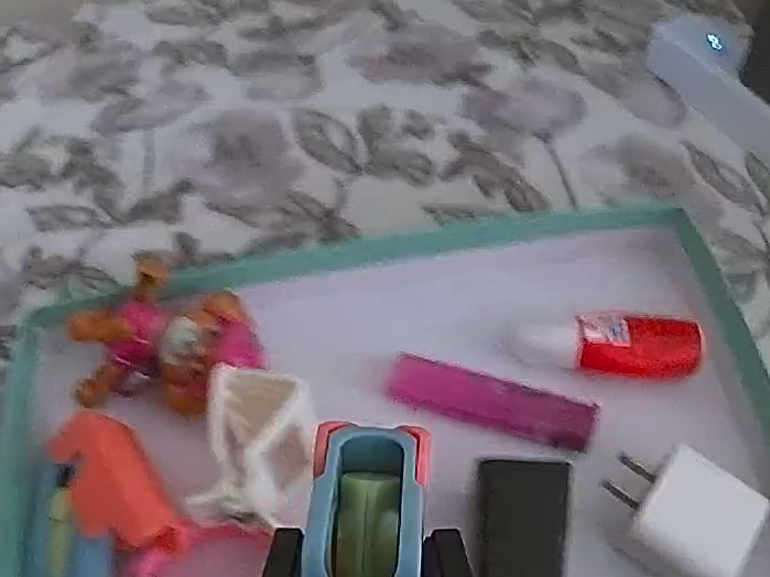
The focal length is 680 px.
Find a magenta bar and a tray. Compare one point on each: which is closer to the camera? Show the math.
Magenta bar: at (539, 416), depth: about 24.6 cm
Tray: at (336, 312), depth: about 28.5 cm
Compare the depths: 24.6 < 28.5
Closer: magenta bar
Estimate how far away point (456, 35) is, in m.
0.380
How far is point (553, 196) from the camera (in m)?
0.313
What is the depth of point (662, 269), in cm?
28.2
